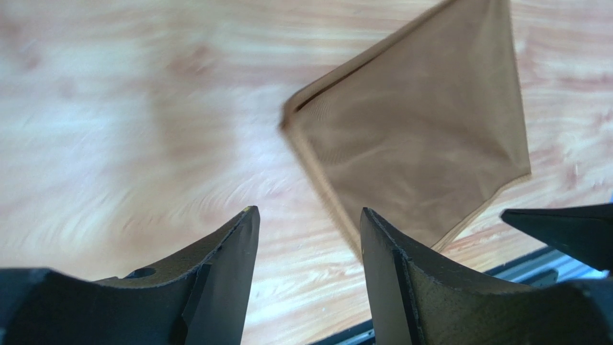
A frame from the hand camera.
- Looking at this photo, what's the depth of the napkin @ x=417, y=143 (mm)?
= 309
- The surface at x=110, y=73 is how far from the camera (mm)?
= 182
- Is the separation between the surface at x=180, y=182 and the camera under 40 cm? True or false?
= true
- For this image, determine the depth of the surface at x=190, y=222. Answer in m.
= 0.230
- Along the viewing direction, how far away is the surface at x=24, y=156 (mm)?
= 175
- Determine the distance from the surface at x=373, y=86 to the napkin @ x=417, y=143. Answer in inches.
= 3.2
